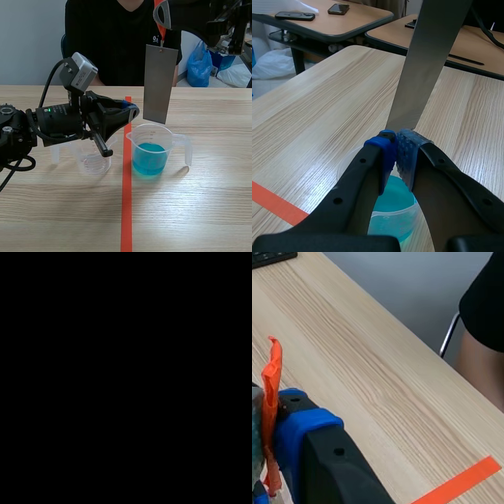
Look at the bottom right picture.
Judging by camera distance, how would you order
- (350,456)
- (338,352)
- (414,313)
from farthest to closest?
(414,313) → (338,352) → (350,456)

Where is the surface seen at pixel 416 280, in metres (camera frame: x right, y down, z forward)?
(0.082, -0.219, 0.950)

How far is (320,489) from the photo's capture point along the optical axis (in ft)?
0.290

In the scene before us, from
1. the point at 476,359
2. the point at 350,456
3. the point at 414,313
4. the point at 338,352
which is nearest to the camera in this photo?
the point at 350,456

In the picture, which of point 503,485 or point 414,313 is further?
point 414,313

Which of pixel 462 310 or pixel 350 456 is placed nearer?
pixel 350 456

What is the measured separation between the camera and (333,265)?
75.5 cm

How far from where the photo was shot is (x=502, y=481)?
49.6 centimetres

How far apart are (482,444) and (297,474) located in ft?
1.485

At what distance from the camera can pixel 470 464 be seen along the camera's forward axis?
50.5 centimetres

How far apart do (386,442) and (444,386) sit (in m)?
0.132

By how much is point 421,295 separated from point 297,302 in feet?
1.280

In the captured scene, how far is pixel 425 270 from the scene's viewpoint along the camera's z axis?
3.049ft

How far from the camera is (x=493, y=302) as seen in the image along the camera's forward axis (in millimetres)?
602

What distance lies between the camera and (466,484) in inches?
19.10

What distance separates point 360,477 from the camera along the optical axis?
80mm

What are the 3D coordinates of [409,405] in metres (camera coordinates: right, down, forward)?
(0.039, 0.038, 0.556)

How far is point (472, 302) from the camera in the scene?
643 mm

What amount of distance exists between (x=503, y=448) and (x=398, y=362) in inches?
7.24

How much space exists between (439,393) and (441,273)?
439 millimetres

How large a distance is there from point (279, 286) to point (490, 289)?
1.106 ft

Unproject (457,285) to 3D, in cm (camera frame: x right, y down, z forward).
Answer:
(17.3, -20.5, 95.6)
